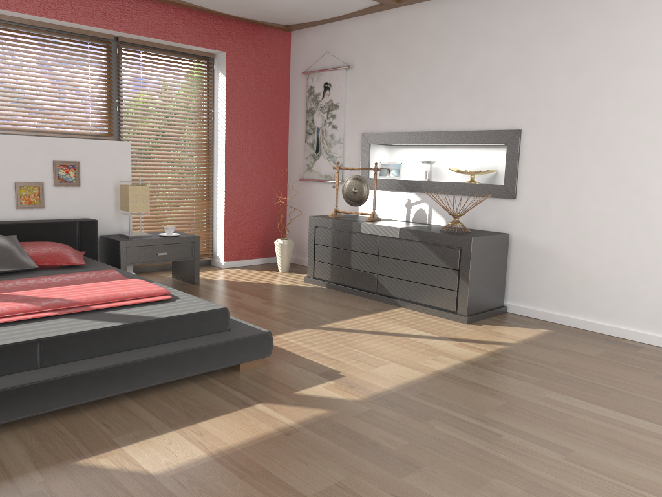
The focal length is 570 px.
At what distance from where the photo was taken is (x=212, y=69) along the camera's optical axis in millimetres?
5604

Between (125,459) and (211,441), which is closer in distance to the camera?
(125,459)

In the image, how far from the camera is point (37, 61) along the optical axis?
14.9ft

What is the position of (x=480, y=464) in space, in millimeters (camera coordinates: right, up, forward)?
(545, -787, 2086)

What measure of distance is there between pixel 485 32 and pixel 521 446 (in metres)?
3.25

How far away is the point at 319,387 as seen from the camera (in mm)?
2764

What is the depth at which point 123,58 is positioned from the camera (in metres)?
5.00

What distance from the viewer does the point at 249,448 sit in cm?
215

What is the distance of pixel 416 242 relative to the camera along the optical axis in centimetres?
429

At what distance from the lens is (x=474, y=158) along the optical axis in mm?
4799

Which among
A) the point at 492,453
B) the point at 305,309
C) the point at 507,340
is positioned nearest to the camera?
the point at 492,453

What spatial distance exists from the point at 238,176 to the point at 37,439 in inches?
153

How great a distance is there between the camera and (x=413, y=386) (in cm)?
282

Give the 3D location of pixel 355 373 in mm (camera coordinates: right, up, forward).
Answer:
(129, -645, 2973)

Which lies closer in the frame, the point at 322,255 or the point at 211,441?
the point at 211,441

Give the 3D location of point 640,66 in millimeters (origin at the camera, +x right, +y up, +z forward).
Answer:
(1946, 1145, 3606)

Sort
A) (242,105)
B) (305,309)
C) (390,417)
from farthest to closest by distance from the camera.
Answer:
(242,105)
(305,309)
(390,417)

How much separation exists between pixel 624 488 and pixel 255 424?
137 centimetres

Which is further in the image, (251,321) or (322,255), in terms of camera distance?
(322,255)

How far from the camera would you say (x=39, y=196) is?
442cm

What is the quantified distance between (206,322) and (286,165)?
3517 mm

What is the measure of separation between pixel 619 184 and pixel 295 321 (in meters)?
2.32

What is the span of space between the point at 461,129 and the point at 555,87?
0.80m
